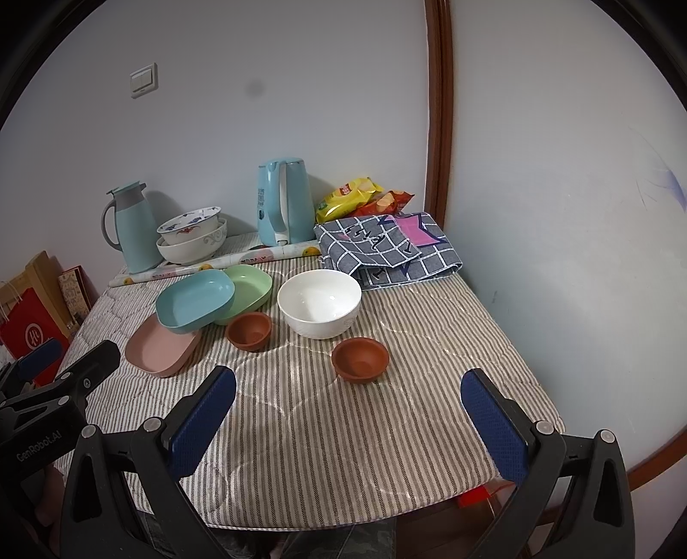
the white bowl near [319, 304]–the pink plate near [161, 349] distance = 0.29 m
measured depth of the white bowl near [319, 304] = 0.42 m
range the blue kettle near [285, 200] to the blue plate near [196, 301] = 0.27 m
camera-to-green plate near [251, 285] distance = 0.49 m
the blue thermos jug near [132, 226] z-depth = 0.49 m
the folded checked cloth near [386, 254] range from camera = 0.52 m
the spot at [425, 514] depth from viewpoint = 0.21 m
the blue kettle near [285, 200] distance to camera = 0.52 m
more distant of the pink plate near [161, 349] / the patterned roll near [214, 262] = the patterned roll
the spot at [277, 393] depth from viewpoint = 0.31 m
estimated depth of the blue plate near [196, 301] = 0.41 m
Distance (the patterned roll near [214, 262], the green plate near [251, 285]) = 0.13 m
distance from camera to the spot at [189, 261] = 0.53 m
